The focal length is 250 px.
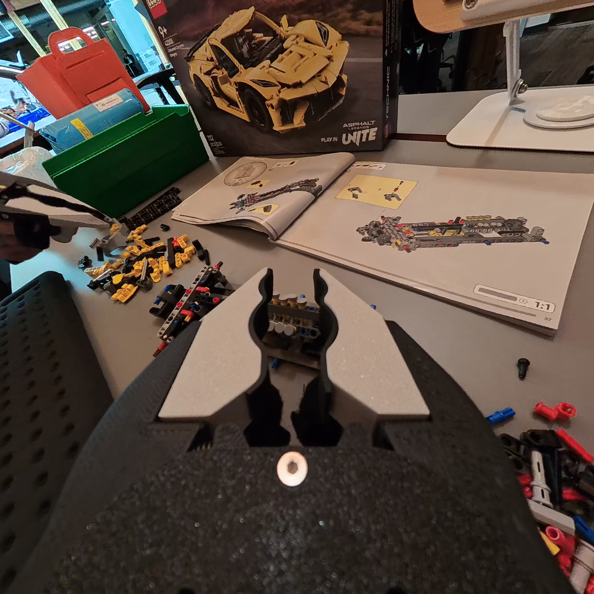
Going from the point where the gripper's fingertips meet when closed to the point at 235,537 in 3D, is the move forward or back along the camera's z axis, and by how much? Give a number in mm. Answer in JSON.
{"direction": "back", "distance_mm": 111}

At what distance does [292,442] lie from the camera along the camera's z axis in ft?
0.548

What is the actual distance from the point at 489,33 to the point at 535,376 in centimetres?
245.8

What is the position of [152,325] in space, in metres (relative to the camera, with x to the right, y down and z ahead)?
(-0.160, 0.031, 0.277)

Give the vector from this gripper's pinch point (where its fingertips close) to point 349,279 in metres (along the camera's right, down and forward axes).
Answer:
(0.052, -0.002, 0.090)

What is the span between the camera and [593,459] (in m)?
0.121

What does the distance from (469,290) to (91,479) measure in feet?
0.772

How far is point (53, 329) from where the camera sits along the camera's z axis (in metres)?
0.285

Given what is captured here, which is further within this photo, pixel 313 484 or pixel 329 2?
pixel 329 2

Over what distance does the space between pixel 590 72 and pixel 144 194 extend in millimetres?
2624

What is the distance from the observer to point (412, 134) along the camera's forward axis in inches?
15.20

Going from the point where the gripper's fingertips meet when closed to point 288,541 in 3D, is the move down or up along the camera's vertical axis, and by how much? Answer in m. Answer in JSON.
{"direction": "down", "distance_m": 0.055}

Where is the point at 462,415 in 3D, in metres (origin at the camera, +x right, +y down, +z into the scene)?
(0.042, 0.030, 0.063)

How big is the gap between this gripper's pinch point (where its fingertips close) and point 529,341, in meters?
0.163

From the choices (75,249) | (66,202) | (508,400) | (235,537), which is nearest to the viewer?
(235,537)

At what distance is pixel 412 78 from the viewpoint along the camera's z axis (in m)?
1.563

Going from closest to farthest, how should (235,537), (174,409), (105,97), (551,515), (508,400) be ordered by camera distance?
(235,537) < (174,409) < (551,515) < (508,400) < (105,97)

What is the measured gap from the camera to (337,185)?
0.346 metres

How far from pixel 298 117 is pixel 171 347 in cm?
44.6

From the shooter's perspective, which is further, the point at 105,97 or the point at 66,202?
the point at 105,97

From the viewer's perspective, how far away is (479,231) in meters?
0.232

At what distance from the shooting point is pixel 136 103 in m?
1.025

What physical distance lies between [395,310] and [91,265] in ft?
1.525

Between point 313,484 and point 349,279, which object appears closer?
point 313,484

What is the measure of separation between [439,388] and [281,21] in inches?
18.23

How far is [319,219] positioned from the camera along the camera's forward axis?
12.17 inches

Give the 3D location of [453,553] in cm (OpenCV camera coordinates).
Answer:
(2.5, 4.1, 4.0)
